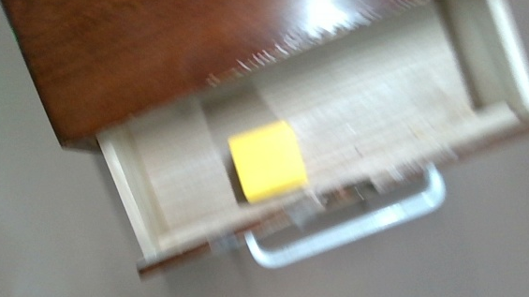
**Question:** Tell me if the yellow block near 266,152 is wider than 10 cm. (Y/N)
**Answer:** N

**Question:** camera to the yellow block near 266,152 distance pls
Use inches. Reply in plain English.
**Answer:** The distance from the camera to the yellow block near 266,152 is 11.1 in.

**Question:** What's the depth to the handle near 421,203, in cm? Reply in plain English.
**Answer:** The camera is separated from the handle near 421,203 by 29.6 cm.

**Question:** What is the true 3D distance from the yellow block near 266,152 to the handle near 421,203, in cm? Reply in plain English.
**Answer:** The segment joining the yellow block near 266,152 and the handle near 421,203 has a length of 13.4 cm.

